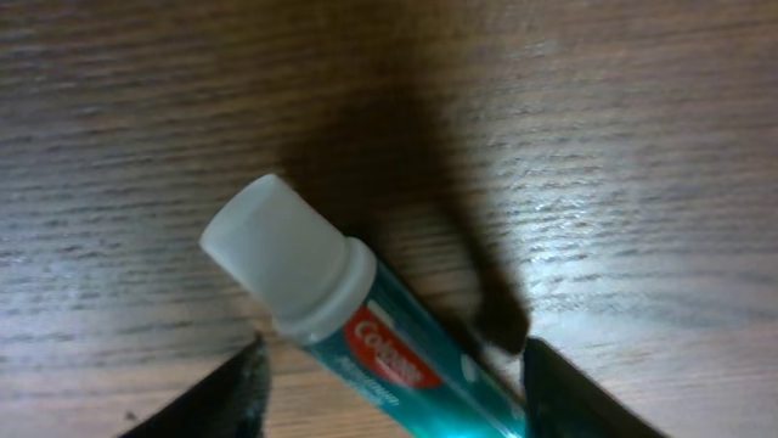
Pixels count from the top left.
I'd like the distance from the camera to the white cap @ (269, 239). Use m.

Around 0.060m.

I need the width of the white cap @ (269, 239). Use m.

roughly 0.021m

